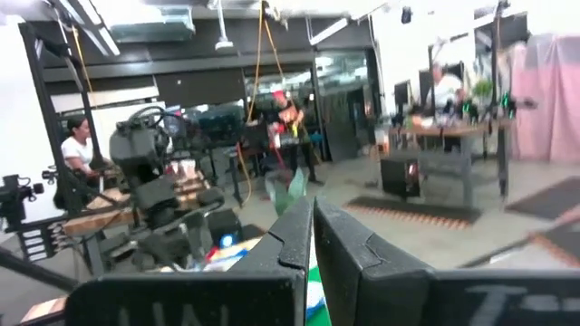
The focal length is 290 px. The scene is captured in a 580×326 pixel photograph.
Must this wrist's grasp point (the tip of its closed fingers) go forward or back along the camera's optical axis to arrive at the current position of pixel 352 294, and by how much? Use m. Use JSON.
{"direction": "back", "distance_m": 0.045}

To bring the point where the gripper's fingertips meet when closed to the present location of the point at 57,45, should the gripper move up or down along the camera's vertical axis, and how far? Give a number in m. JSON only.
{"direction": "up", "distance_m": 0.801}

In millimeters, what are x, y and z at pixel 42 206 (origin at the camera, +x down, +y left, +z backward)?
(272, 1489, -1771)

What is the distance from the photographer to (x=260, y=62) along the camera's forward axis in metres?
5.198

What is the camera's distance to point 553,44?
418.6 cm

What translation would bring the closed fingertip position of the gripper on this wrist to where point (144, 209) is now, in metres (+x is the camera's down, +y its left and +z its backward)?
(0.051, 0.222, -0.322)

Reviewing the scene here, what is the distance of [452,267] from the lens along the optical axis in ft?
7.007

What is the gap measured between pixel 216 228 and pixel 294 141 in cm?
297.7

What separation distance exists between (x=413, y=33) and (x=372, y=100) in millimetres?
1433

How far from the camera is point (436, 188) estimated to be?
3897mm

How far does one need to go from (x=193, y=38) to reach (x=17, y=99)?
10.702 feet

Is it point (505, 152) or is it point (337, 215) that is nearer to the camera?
point (337, 215)

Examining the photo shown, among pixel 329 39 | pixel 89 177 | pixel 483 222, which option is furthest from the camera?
pixel 329 39

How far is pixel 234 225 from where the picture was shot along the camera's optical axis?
2132 mm

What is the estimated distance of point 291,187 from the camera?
753 millimetres

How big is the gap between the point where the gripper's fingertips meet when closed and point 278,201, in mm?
639

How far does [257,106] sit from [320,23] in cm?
194.4

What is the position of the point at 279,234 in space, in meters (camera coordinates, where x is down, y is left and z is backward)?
(0.018, 0.003, -0.074)

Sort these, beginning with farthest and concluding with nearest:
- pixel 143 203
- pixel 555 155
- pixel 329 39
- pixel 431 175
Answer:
pixel 329 39 > pixel 555 155 > pixel 431 175 > pixel 143 203

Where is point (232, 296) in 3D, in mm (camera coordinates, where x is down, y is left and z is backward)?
(17, 7, -37)

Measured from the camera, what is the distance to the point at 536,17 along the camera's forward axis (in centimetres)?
428.9

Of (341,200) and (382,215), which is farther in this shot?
(341,200)

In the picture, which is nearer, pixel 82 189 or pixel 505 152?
pixel 82 189

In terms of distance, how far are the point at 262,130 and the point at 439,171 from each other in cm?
254.4

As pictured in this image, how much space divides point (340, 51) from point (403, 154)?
2.693m

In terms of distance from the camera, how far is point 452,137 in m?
3.344

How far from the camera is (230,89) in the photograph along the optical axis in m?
5.101
